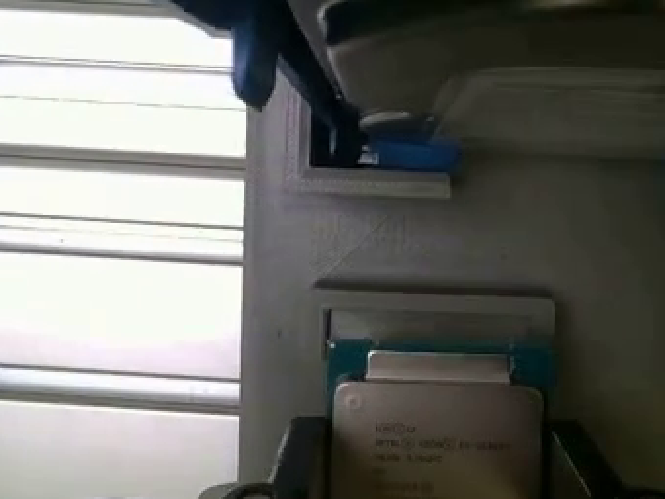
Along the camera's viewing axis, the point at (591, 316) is 185mm out.
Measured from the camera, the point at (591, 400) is 188mm away.
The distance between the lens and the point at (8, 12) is 197mm.
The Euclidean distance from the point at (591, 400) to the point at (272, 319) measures 81mm.
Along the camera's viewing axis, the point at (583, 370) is 187mm out.
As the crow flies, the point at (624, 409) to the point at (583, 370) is 14mm.
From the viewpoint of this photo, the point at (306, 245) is 189mm away.
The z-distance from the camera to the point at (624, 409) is 187mm.
